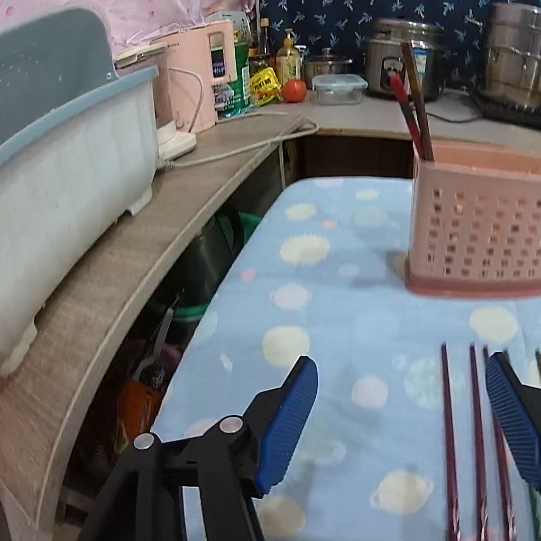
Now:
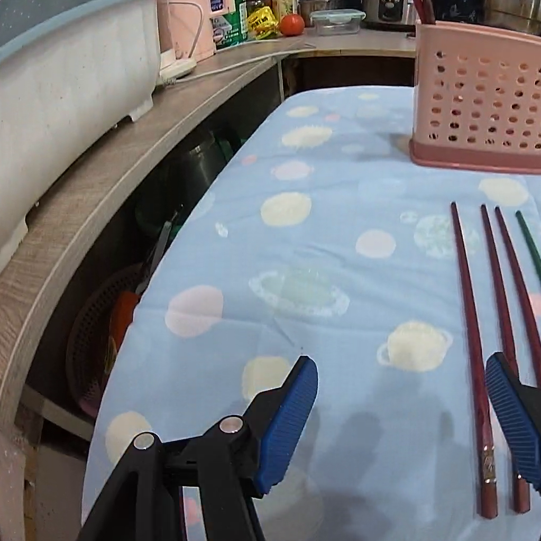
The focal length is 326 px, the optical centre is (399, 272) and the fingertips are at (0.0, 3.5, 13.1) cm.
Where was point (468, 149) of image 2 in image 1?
[461, 281]
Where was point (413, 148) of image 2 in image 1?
[409, 275]
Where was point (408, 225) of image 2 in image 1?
[400, 371]
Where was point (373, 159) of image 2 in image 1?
[369, 287]
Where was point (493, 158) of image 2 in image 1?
[486, 287]
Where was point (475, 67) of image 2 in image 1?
[472, 205]
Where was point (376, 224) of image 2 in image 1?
[370, 369]
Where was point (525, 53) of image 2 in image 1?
[524, 189]
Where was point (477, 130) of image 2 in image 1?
[471, 263]
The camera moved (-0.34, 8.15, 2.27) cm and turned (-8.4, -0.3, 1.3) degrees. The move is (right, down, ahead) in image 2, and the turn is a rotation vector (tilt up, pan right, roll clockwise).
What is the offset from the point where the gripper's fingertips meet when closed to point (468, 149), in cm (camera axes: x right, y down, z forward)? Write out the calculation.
Match in image 1: (461, 281)
Lens distortion: too large to triangulate
Estimated depth ≈ 30.4 cm
Right of the camera ≈ 6.9 cm
Down from the camera ≈ -12.3 cm
From the fingertips = (right, down, depth) - fingertips = (6.9, -12.3, 30.4) - (0.0, 3.5, 13.1) = (6.9, -15.8, 17.3) cm
Between the fingers? no
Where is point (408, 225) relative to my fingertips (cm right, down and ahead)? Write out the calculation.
Match in image 1: (400, 371)
Lens distortion: small
Corrected for the turn = (400, 371) rotated by (8.4, 0.3, -1.3) degrees = (403, 321)
Parallax in y = 321 - 225 = 96 px
Pixels from centre = 321 - 272 = 49 px
Depth = (focal length · move down - pixels from centre · move ahead) / parallax = (326 · 8.15 - 49 · 2.27) / 96 = (2656.9 - 111.23) / 96 = 2545.67 / 96 = 26.5 cm
Right of the camera = (x - centre x) · depth / focal length = (408 - 399) · 26.5 / 326 = 0.7 cm
Down from the camera = (y - centre y) · depth / focal length = (225 - 272) · 26.5 / 326 = -3.8 cm
From the fingertips = (right, down, depth) - fingertips = (0.7, -3.8, 26.5) - (0.0, 3.5, 13.1) = (0.7, -7.3, 13.4) cm
Between the fingers? no
